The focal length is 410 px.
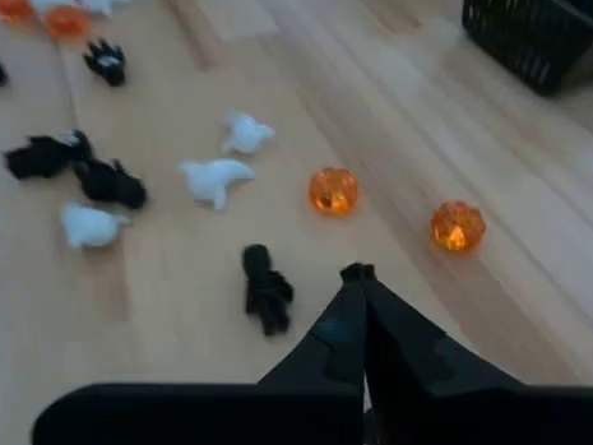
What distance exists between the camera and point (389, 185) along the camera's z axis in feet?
0.654

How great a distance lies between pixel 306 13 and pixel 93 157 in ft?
0.590

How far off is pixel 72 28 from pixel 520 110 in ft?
0.914

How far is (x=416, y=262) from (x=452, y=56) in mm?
165

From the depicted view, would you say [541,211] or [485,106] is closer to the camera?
[541,211]

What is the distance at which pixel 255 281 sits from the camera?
15.9cm

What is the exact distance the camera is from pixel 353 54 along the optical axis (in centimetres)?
26.5

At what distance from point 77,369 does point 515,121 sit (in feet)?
0.799

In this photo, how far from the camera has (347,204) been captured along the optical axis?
0.184 meters

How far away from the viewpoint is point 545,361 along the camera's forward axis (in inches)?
5.88

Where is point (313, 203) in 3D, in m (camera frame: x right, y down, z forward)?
(0.008, -0.009, 0.188)

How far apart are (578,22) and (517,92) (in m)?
0.052

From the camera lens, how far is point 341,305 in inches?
3.46

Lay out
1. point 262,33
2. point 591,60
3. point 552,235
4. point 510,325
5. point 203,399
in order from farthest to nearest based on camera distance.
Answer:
point 262,33 > point 591,60 > point 552,235 > point 510,325 > point 203,399

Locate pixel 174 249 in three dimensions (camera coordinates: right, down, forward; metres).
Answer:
(-0.050, 0.011, 0.175)

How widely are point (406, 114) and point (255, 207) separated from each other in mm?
105

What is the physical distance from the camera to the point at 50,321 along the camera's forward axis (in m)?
0.156

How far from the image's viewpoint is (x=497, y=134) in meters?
0.224

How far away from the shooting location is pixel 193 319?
157 millimetres

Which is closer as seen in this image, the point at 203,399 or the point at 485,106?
the point at 203,399

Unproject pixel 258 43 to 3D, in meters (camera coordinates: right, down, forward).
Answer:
(-0.024, -0.114, 0.268)

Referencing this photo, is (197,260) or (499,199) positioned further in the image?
(499,199)

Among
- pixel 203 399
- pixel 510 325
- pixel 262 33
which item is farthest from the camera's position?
pixel 262 33
